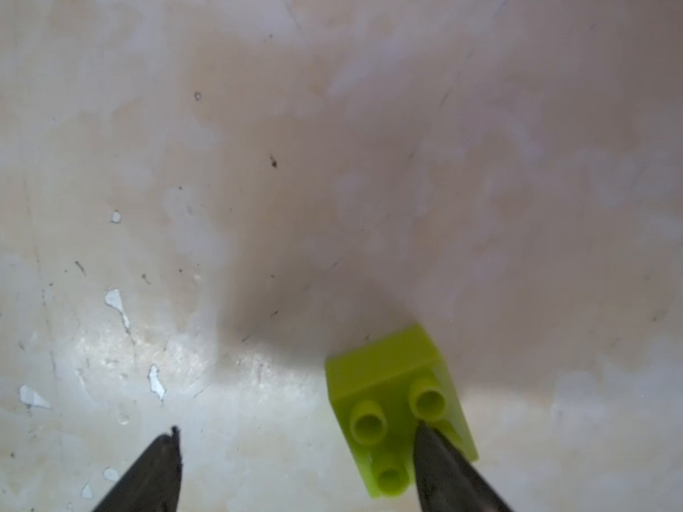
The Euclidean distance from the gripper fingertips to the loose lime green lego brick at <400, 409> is 2.9 cm.
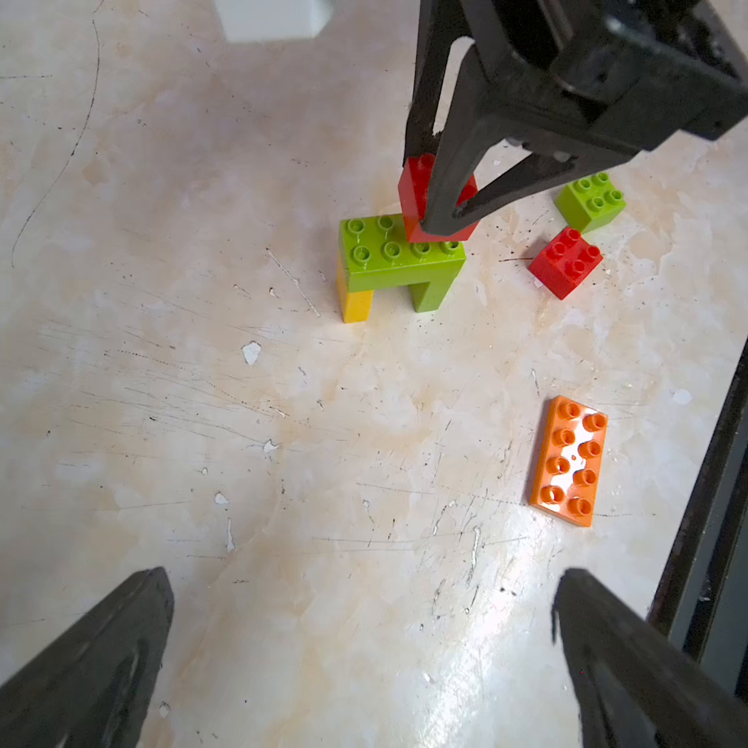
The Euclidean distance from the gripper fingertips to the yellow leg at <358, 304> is 17.1 cm.
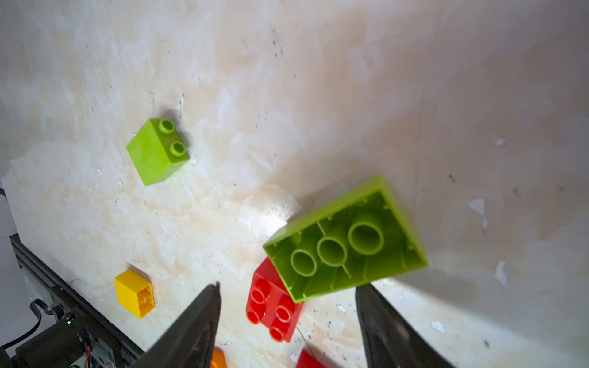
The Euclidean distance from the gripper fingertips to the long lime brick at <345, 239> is 3.7 cm.
